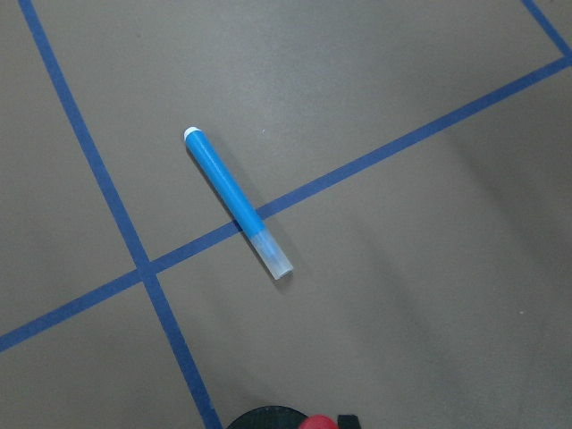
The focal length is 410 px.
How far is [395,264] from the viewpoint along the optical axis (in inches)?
12.01

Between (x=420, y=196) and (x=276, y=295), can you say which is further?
(x=420, y=196)

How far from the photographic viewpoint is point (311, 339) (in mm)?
289

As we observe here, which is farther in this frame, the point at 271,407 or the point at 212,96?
the point at 212,96

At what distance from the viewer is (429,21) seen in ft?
1.19

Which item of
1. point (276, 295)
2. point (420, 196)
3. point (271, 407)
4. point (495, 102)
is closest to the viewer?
point (271, 407)

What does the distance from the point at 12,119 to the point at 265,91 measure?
203mm

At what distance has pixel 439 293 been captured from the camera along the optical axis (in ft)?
0.98

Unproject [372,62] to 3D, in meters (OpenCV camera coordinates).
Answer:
(0.073, -0.130, 0.350)

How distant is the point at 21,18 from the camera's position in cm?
35.3

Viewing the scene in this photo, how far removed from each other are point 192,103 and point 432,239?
216mm

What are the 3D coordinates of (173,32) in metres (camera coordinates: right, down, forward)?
(-0.095, -0.156, 0.353)

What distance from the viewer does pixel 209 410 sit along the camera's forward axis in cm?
27.5

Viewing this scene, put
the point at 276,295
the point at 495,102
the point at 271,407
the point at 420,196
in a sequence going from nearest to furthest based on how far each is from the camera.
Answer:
1. the point at 271,407
2. the point at 276,295
3. the point at 420,196
4. the point at 495,102

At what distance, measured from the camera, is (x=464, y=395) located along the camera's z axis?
0.28 metres

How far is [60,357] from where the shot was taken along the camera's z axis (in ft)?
0.92

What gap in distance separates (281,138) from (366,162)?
70 millimetres

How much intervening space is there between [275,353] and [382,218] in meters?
0.13

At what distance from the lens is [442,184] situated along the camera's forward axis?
32.3 cm

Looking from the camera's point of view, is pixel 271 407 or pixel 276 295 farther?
pixel 276 295

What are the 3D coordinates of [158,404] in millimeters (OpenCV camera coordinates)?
(-85, 125, 275)

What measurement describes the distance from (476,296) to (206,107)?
0.25 metres

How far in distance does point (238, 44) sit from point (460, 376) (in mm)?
310
